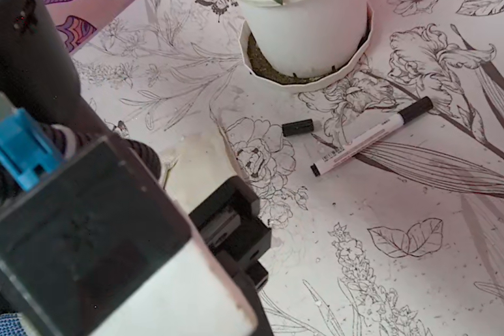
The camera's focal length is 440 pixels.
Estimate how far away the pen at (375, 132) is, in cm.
44.3
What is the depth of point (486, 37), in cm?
47.4
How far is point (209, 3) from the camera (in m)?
0.640
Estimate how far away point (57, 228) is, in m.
0.075
